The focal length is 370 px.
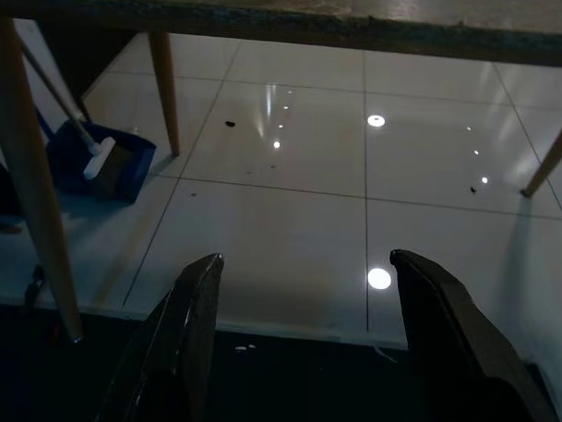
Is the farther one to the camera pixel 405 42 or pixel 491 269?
pixel 491 269

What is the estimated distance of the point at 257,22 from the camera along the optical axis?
0.222m

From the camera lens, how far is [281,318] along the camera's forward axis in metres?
0.889

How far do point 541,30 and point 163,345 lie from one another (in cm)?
24.3

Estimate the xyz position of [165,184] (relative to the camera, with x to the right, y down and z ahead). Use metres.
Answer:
(-0.356, -0.083, 1.170)

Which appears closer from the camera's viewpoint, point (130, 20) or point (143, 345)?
point (143, 345)

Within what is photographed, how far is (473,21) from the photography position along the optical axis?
0.211 metres

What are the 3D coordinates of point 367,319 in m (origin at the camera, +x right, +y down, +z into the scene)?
(0.203, 0.252, 0.888)

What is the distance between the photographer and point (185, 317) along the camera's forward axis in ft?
0.256

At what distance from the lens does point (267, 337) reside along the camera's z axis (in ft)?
2.808

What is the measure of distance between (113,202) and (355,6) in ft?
3.448

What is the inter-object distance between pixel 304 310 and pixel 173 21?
0.764m

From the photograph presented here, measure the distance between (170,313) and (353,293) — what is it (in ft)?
2.927

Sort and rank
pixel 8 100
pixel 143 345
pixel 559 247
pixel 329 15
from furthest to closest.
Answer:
pixel 559 247 > pixel 8 100 > pixel 329 15 > pixel 143 345

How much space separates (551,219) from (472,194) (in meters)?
0.213

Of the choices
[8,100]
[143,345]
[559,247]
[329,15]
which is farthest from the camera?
[559,247]

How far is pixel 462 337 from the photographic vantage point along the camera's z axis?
0.071 meters

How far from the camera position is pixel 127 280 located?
95.2 centimetres

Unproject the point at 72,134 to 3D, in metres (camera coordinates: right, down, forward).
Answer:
(-0.635, -0.233, 1.152)

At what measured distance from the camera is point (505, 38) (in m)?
0.208

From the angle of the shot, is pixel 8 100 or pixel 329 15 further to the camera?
pixel 8 100

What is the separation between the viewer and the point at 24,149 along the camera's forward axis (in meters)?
0.498

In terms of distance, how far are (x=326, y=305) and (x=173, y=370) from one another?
0.875m
